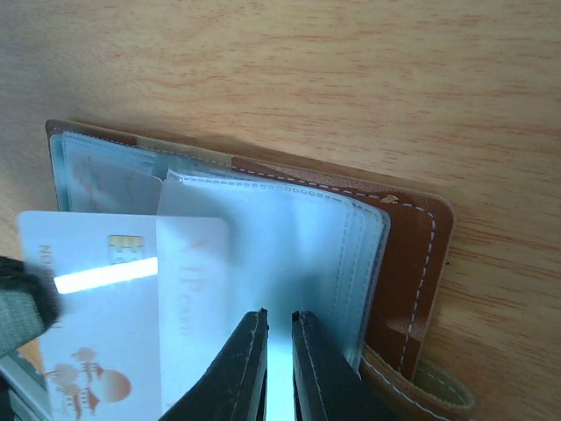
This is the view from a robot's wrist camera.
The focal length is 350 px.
Q1. Want the brown strap at pixel (435, 396) closer to the image centre? Push it from which side, left or right?
A1. right

Q2. Which side of the image, left or right, is farther from the leather cover at pixel (422, 215)?
A2. left

